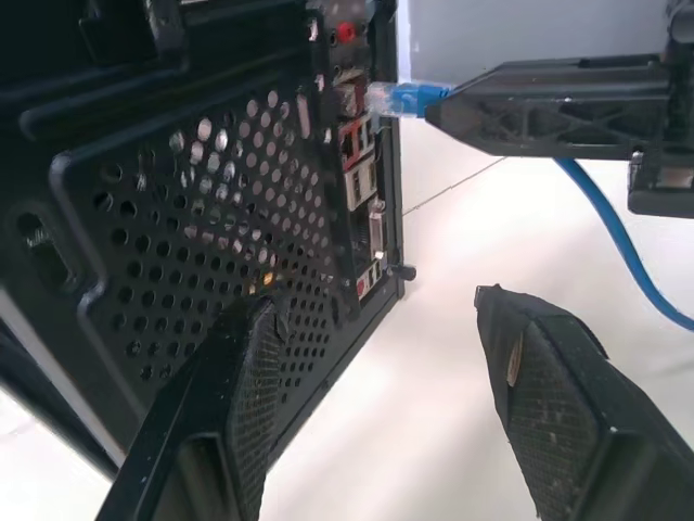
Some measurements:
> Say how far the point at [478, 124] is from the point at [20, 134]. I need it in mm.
125 millimetres
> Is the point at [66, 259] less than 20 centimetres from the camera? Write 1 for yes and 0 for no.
1
